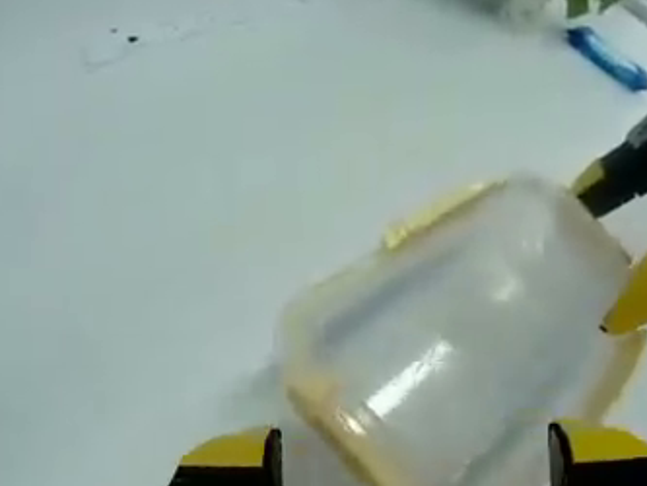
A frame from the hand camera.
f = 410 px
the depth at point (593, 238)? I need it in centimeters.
approx. 18.9 cm
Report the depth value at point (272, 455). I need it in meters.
approx. 0.096 m
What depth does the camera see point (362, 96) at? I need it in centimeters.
approx. 33.2 cm
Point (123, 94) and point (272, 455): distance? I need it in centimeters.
approx. 29.1 cm
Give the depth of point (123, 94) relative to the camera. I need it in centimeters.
approx. 28.3 cm
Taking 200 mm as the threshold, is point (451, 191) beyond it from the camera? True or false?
true
